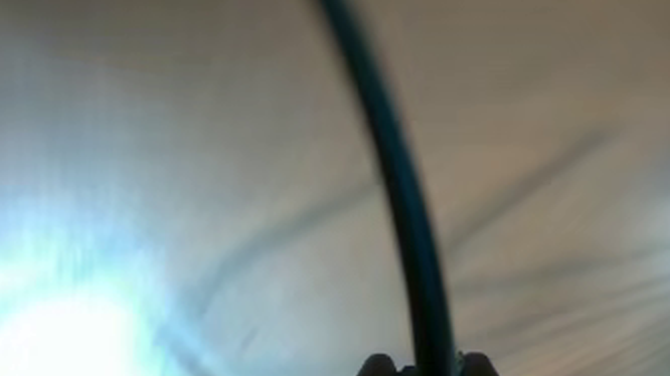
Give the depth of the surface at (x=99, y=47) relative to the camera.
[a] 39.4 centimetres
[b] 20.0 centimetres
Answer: b
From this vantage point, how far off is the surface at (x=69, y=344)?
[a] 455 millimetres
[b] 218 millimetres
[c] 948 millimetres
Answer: b
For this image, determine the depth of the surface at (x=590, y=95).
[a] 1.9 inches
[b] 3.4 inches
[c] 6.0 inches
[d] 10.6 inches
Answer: d
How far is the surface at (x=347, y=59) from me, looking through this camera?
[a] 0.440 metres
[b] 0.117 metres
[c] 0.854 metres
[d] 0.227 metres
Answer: d
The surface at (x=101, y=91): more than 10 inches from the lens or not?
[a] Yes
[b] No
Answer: b
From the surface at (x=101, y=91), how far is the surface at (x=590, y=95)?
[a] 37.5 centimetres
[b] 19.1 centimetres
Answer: b
